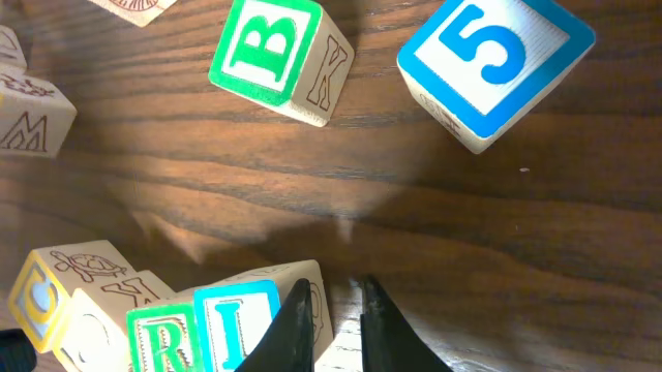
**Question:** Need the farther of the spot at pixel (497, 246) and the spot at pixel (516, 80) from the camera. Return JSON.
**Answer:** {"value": "spot at pixel (497, 246)"}

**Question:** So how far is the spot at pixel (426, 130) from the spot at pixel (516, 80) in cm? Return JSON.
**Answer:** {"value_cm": 4}

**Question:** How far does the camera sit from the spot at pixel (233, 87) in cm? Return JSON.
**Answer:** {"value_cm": 10}

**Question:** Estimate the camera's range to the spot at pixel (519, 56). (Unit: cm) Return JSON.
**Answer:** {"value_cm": 7}

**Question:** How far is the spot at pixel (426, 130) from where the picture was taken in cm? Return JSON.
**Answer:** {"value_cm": 11}

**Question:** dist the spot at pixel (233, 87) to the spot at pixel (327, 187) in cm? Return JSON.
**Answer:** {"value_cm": 5}

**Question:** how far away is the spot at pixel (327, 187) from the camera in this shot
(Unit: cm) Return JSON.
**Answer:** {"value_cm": 12}

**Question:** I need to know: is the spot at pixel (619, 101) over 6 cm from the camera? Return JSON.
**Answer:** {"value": true}

